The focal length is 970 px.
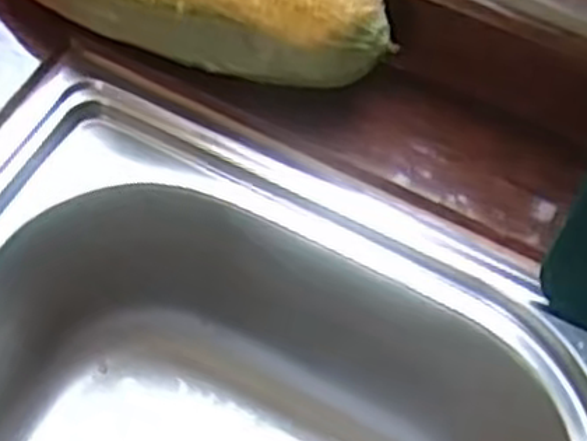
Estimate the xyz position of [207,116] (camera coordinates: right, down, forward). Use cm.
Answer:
(-5.6, -6.7, 62.6)

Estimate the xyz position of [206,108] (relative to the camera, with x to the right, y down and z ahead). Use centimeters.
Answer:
(-5.7, -7.3, 62.8)

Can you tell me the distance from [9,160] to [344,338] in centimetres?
24.4

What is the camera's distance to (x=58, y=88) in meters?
0.62

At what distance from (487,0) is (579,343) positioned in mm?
203

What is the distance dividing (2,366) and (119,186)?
0.504 ft

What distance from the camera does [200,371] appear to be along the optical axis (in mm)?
722

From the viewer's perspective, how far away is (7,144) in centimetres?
59.1

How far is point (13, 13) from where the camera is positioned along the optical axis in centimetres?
62.8

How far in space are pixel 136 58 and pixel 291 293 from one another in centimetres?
18.5

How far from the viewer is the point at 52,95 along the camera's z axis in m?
0.62

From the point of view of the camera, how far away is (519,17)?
0.57 metres

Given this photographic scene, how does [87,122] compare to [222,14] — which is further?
[87,122]

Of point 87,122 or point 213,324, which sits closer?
point 87,122

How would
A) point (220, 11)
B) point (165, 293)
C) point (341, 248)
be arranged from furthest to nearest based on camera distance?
point (165, 293), point (341, 248), point (220, 11)

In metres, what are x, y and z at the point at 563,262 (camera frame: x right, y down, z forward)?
(0.146, 0.023, 0.538)

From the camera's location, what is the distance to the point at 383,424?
0.68m

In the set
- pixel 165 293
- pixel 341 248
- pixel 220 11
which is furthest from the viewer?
pixel 165 293

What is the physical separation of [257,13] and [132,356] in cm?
29.2

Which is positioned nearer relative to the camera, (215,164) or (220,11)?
(220,11)

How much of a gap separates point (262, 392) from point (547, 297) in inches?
9.52

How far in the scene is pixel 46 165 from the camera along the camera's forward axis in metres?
0.60

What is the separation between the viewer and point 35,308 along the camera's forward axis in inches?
25.40
